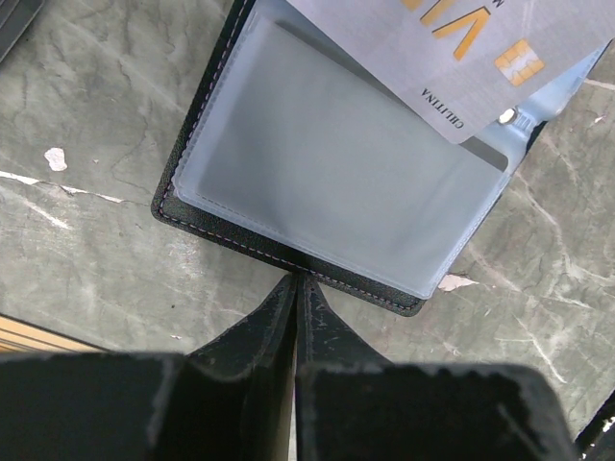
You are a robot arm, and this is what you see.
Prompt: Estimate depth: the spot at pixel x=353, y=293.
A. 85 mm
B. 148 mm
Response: B.

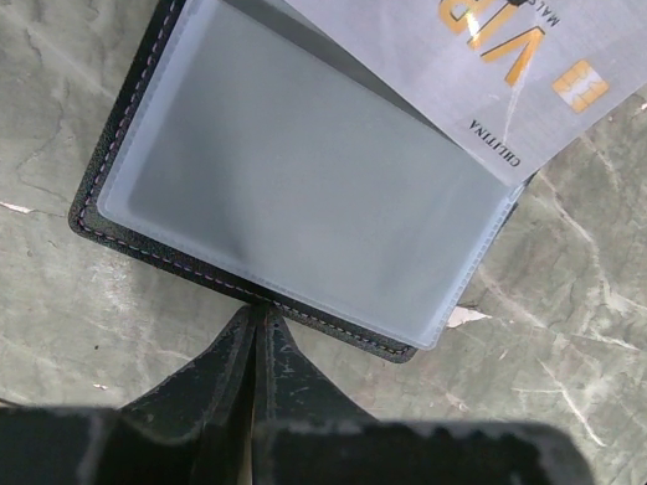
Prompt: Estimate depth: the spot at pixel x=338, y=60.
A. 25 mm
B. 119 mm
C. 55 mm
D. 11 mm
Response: B.

